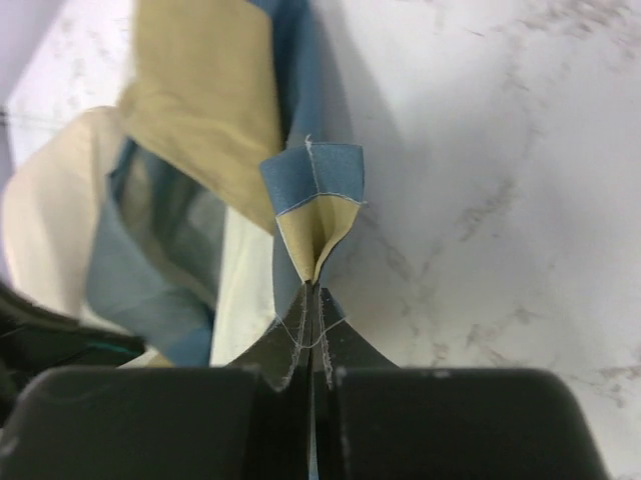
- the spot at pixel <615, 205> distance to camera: 6.5 inches
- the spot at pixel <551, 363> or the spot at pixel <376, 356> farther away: the spot at pixel <551, 363>
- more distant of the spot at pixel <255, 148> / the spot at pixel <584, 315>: the spot at pixel <255, 148>
